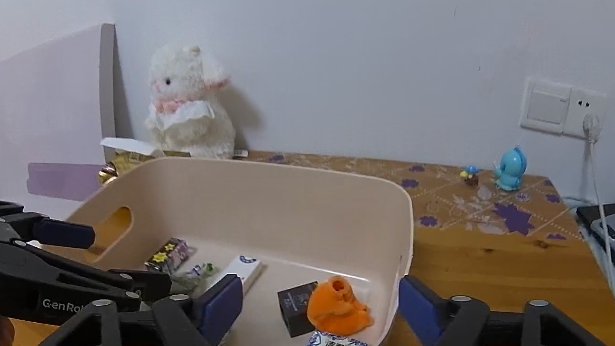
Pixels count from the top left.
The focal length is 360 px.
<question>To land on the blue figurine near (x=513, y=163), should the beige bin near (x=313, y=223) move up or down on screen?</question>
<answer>up</answer>
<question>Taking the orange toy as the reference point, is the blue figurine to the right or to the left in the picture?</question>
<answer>right</answer>
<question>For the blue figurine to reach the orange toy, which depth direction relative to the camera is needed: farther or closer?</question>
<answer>closer</answer>
